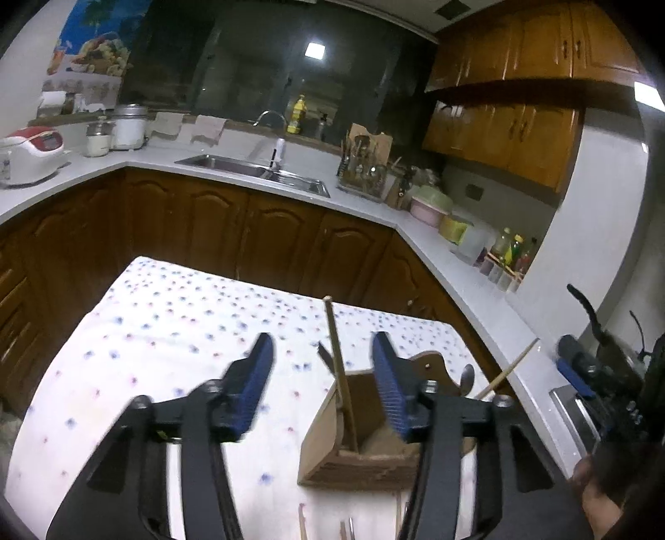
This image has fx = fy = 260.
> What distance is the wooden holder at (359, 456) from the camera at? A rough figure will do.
The wooden holder at (359, 456) has a depth from the camera of 163 millimeters.
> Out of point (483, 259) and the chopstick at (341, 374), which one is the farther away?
Between point (483, 259) and the chopstick at (341, 374), the object deeper in the scene is point (483, 259).
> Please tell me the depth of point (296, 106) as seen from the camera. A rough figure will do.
The camera is separated from point (296, 106) by 1322 millimeters.
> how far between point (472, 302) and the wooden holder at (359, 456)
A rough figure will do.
The Euclidean distance from point (472, 302) to the wooden holder at (359, 456) measures 656 millimeters.
